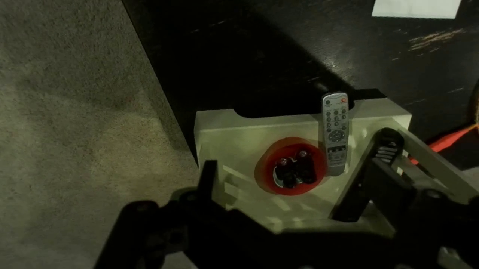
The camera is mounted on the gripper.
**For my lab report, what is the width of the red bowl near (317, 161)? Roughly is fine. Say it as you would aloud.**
One hundred nineteen millimetres.

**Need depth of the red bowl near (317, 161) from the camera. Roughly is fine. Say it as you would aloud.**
Five hundred thirteen millimetres.

